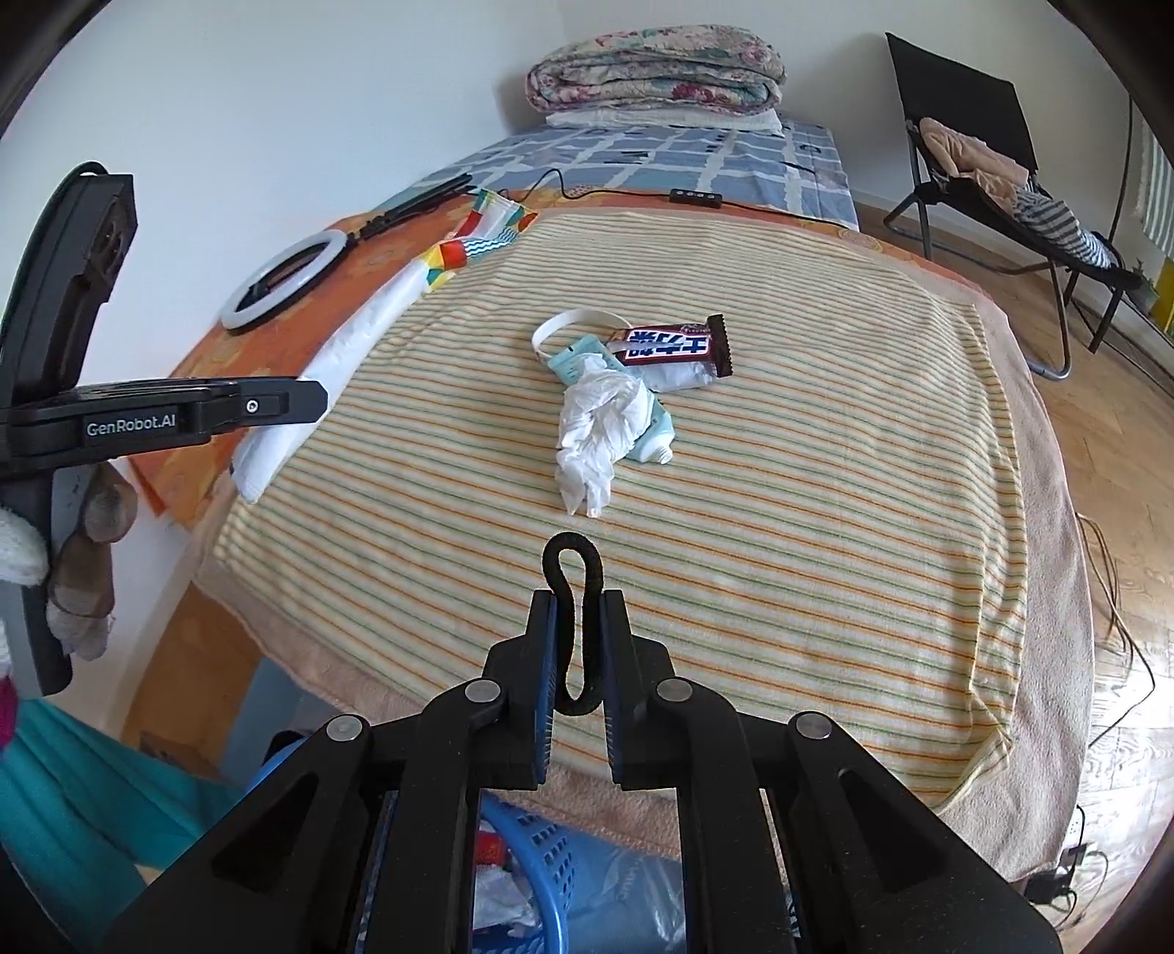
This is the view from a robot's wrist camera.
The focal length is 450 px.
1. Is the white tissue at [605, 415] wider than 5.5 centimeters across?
no
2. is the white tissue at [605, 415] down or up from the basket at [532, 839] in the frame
up
